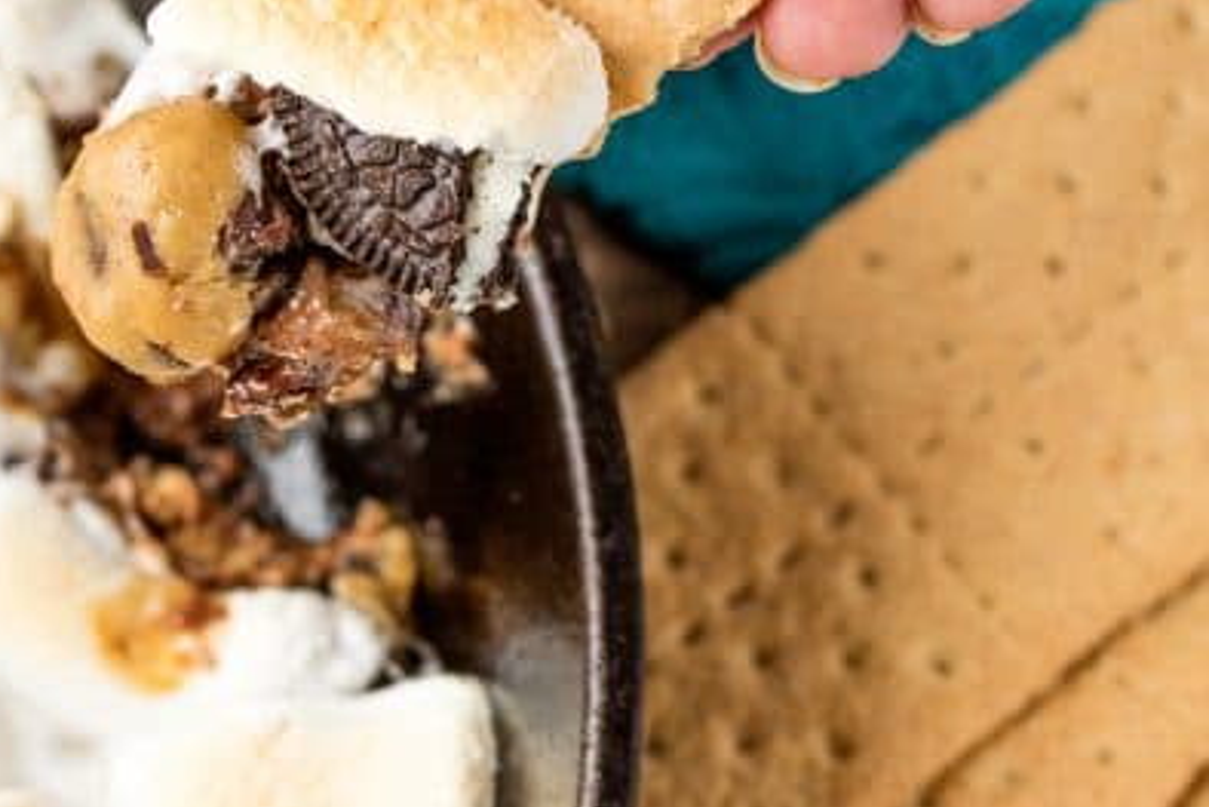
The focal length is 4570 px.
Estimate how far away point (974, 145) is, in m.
0.50
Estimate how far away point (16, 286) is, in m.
0.45
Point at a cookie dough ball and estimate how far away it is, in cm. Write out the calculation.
Position in the image: (158, 237)
Opposite edges: (151, 382), (167, 102)
Size in the image = sqrt((167 - 151)**2 + (382 - 102)**2) = 280 px
Physical size ~ 2.2 cm
Depth = focal length * physical size / size in the image = 4570 * 2.2 / 280 = 35.9 cm
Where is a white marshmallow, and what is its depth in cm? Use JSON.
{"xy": [124, 618], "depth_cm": 44.1}
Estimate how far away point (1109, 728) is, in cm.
47.7
